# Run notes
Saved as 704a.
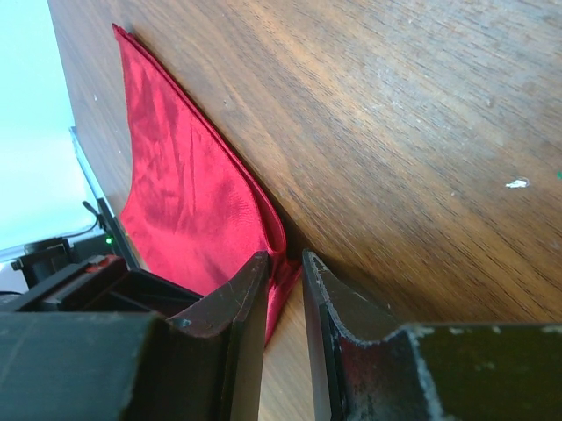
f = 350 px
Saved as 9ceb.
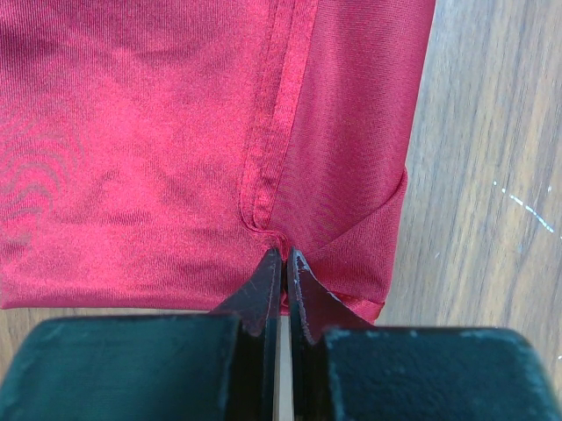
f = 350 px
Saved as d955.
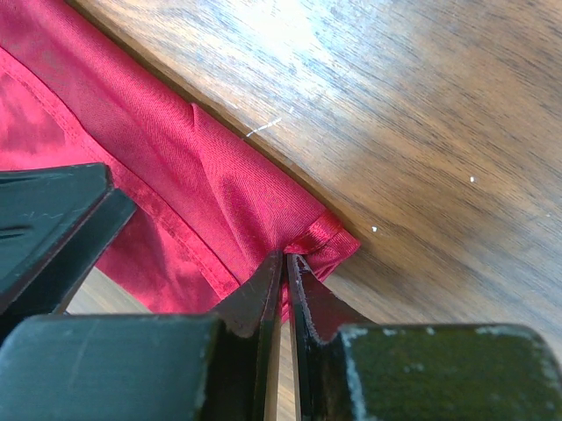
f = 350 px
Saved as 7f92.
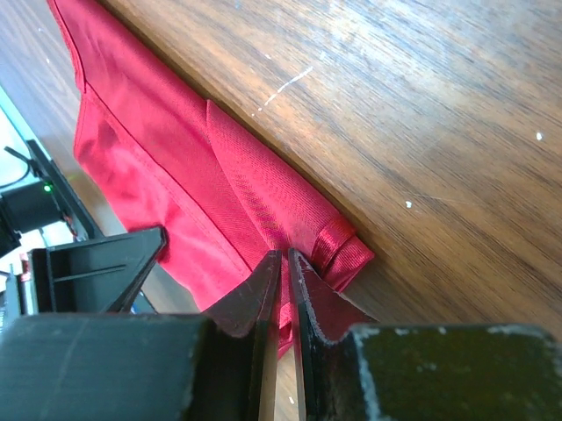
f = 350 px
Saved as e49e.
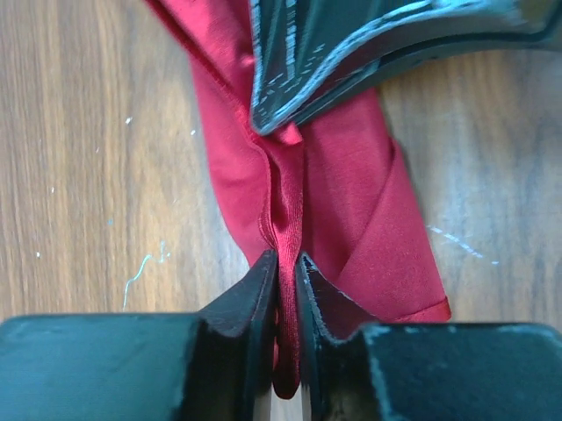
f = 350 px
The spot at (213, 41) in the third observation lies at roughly 12 centimeters from the camera.
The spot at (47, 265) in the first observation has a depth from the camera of 50 centimeters.
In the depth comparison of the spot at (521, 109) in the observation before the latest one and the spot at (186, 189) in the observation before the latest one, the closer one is the spot at (521, 109) in the observation before the latest one.
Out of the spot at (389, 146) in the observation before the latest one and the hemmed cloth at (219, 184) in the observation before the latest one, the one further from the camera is the hemmed cloth at (219, 184) in the observation before the latest one.
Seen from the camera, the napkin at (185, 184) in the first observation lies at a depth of 24 centimeters.
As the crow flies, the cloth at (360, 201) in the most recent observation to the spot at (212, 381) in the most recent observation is 13 centimeters.
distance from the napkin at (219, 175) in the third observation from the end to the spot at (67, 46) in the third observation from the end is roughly 9 centimeters
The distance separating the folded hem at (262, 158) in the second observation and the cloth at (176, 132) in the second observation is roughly 4 centimeters.
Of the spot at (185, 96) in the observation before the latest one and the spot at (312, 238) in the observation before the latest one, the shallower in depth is the spot at (312, 238) in the observation before the latest one.
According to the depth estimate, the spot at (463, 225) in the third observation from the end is 11 centimeters from the camera.
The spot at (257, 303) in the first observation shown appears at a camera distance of 9 centimeters.
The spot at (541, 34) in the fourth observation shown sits 7 centimeters from the camera.
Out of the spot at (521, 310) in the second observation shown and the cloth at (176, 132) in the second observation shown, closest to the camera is the cloth at (176, 132) in the second observation shown.
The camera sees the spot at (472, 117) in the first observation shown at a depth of 8 centimeters.
